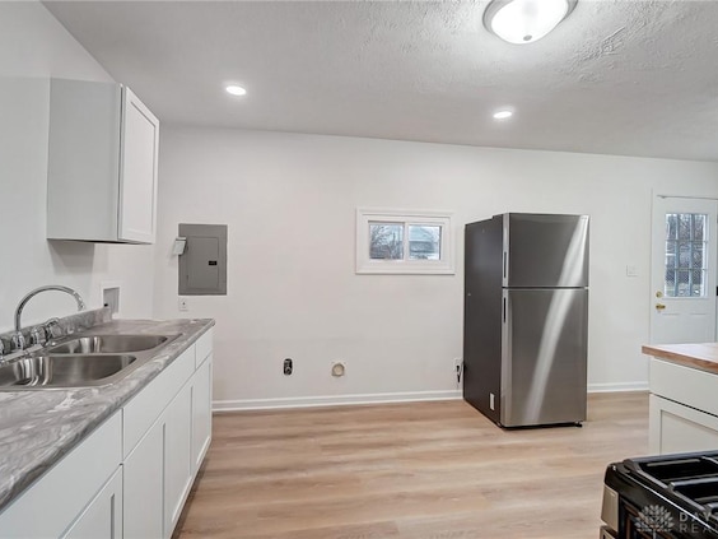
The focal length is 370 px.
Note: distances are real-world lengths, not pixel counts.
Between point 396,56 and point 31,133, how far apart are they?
71.8 inches

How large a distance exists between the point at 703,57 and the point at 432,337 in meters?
2.71

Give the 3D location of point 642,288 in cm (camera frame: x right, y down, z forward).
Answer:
(305, 20, 389)

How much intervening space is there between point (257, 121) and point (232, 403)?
2.44 meters

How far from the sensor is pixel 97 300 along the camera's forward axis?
2.35 meters

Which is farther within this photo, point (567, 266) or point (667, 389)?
point (567, 266)

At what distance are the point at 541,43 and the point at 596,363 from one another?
3.28m

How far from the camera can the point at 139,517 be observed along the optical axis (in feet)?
4.07

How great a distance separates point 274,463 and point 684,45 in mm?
3358

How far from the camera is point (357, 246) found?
3461 millimetres

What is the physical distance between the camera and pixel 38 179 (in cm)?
178

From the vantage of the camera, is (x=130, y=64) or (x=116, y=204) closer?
(x=116, y=204)

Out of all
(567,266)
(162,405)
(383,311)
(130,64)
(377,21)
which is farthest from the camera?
(383,311)

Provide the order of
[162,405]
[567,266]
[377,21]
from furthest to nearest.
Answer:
[567,266], [377,21], [162,405]

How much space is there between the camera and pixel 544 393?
116 inches

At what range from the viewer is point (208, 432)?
91.9 inches

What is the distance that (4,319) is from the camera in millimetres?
1569

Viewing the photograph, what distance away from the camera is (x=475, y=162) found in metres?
3.66

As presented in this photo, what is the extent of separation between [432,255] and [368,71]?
6.08 ft

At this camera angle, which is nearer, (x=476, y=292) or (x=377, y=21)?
(x=377, y=21)

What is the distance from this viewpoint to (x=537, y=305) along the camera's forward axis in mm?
2922

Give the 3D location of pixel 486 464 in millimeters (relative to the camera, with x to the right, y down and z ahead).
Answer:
(840, 1273, 2395)

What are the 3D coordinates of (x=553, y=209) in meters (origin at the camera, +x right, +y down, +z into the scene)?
(2.01, -0.62, 3.77)
